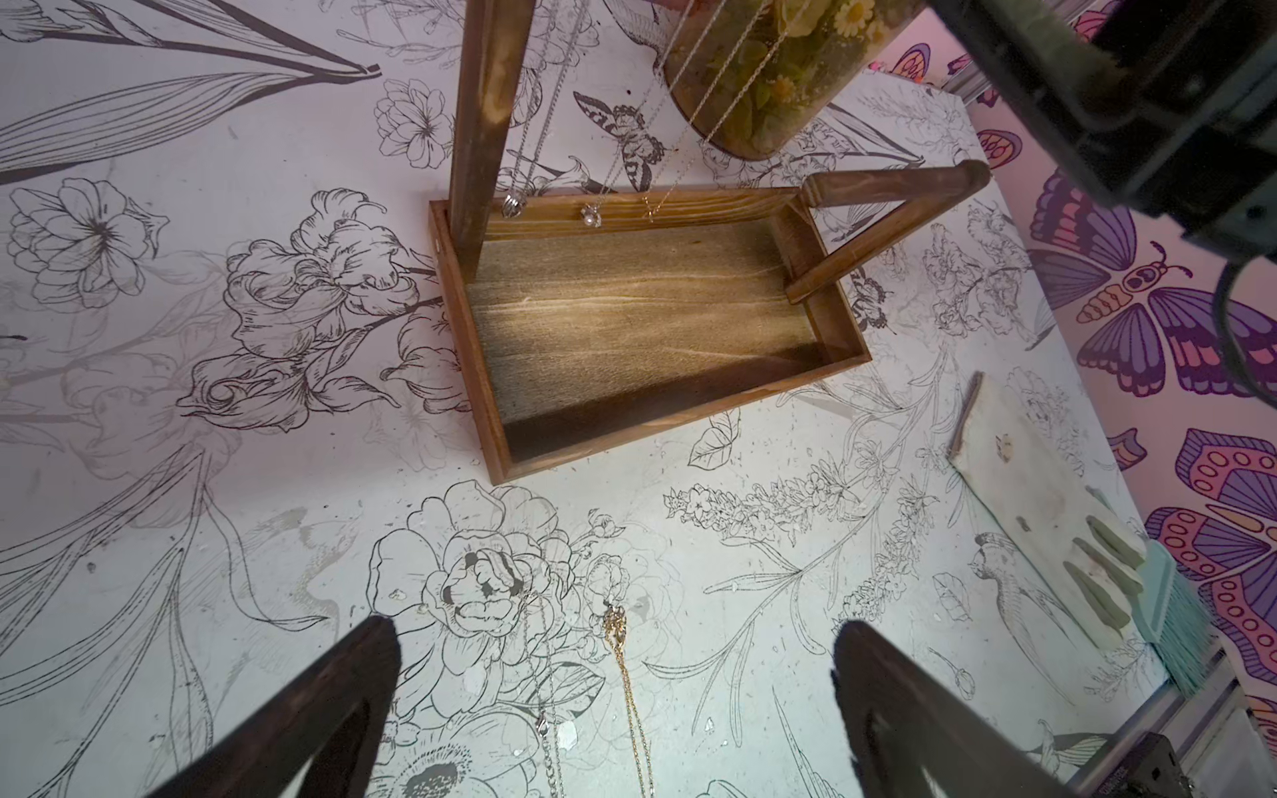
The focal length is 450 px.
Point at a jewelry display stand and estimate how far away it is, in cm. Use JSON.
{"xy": [632, 325], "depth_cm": 31.8}
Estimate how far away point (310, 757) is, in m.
0.066
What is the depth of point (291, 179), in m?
0.257
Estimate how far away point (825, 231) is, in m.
0.442
